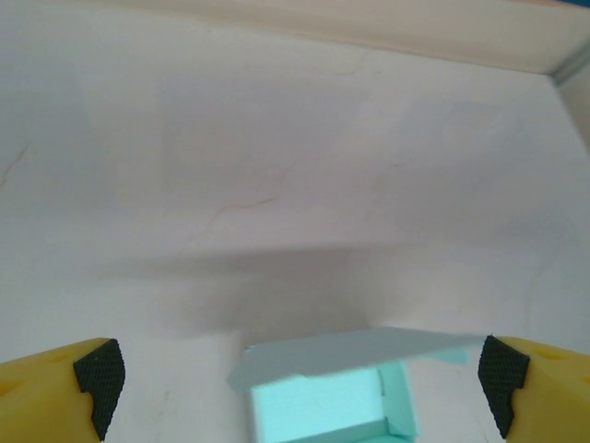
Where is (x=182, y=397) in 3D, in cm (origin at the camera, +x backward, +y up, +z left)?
(-32.8, -16.1, 10.4)

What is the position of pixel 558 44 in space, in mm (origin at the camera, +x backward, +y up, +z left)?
(-710, 348, -519)

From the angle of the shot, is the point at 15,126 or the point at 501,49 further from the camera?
the point at 501,49

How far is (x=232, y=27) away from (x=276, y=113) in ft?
0.52

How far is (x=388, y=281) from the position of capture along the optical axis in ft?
1.45

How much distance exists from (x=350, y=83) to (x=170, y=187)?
326mm

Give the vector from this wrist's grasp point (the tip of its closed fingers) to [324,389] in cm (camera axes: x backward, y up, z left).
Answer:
(-27.3, -13.6, -2.7)

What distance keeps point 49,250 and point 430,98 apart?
581 mm

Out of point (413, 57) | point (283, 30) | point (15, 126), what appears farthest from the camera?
point (413, 57)

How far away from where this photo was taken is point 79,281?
1.118 feet

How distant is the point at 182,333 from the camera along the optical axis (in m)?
0.35

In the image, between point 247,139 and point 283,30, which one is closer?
point 247,139

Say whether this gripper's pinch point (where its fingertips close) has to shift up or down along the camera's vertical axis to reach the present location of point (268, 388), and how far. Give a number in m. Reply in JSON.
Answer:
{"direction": "down", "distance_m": 0.128}

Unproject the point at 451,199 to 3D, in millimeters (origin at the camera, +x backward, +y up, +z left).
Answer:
(-527, 31, -227)

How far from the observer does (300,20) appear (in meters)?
0.56

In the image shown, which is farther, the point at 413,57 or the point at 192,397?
the point at 413,57

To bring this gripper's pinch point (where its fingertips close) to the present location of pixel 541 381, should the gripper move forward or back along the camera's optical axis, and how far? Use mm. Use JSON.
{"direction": "back", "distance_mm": 22}

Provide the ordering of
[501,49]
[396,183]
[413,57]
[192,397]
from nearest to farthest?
[192,397] < [396,183] < [413,57] < [501,49]

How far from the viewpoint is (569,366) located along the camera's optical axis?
0.235 ft

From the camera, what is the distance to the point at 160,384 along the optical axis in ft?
1.07

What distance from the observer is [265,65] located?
1.709ft

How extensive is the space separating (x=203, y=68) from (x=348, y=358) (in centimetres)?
41.5

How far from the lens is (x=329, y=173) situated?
1.573 feet

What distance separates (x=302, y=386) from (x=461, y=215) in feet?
1.08

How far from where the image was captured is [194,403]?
32.9cm

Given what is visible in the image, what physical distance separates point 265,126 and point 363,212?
171mm

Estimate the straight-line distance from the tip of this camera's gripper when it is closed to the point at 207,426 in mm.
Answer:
289
